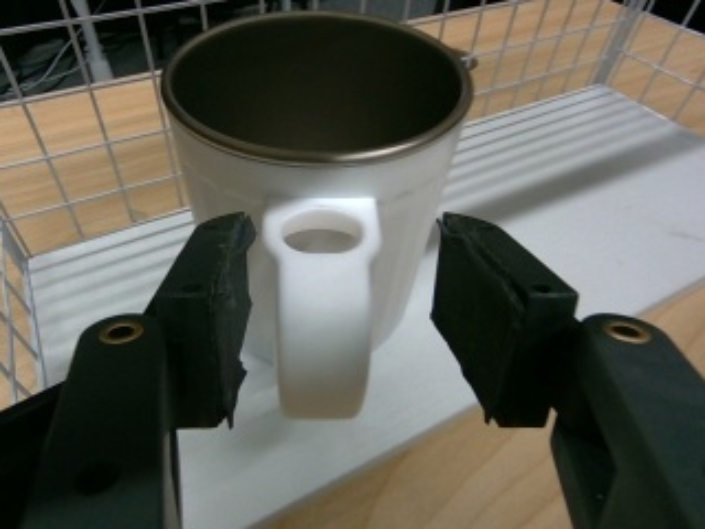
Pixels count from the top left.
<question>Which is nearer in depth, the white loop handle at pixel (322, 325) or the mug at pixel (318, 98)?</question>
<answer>the white loop handle</answer>
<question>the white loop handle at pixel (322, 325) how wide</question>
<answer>1.7 centimeters</answer>
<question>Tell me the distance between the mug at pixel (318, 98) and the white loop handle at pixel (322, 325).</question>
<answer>11.2 centimeters</answer>
